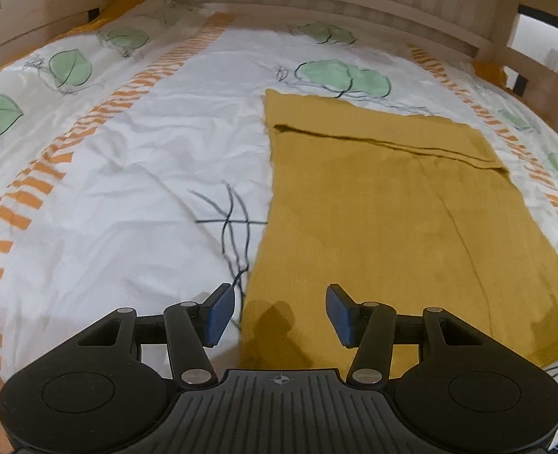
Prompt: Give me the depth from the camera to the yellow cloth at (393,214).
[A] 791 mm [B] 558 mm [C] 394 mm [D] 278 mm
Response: [D]

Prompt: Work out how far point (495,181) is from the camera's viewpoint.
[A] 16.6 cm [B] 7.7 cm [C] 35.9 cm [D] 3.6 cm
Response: [C]

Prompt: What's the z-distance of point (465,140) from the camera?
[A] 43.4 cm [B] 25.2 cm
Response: [A]

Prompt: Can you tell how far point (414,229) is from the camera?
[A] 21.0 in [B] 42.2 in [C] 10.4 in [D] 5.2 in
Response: [C]

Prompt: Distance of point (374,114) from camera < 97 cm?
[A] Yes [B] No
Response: [A]

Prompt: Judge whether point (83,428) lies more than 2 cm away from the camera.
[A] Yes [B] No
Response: [A]

